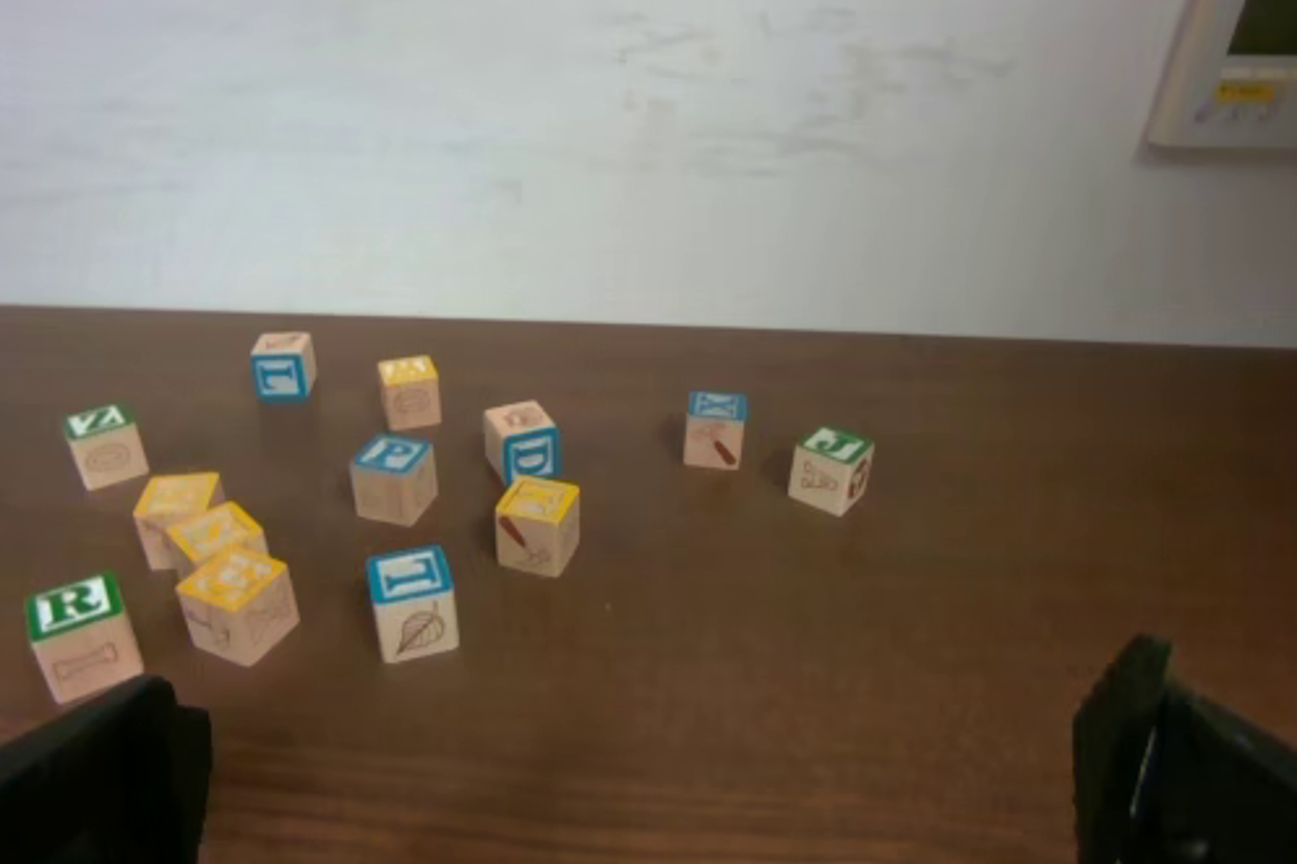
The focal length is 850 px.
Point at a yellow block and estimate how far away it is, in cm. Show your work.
Location: (538, 499)
Opposite edges: (507, 493), (571, 506)
Apparent size = √((571 − 507)² + (506 − 493)²) = 65 px
True size ≈ 3.0 cm
Distance = focal length × true size / apparent size = 850 × 3.0 / 65 = 39.2 cm
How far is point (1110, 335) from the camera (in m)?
0.622
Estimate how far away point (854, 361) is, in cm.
58.6
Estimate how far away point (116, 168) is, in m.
0.590
